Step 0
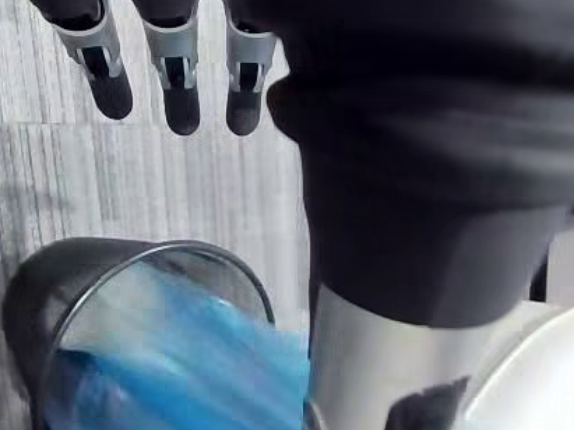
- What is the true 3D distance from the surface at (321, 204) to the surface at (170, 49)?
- 108 mm
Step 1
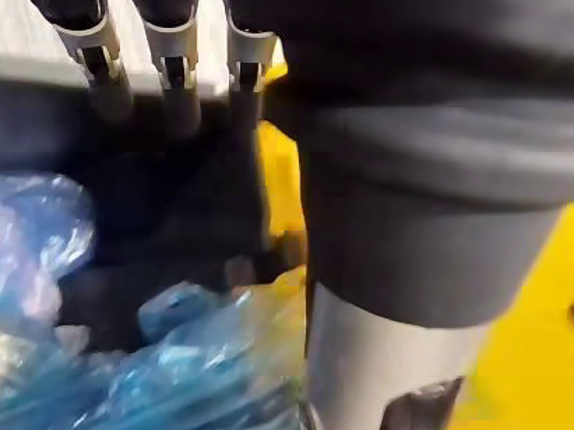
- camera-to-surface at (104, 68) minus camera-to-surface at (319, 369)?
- 44 mm
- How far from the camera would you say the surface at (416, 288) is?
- 73 mm
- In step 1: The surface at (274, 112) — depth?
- 74 mm
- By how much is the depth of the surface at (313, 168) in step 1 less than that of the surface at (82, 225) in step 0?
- 422 mm
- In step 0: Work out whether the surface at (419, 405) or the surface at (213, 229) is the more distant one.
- The surface at (213, 229)
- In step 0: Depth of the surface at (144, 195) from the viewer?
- 529 mm
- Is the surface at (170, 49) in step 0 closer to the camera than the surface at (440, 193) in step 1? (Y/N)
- N
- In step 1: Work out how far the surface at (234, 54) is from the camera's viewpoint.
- 154 mm
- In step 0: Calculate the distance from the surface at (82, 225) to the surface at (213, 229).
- 171 mm
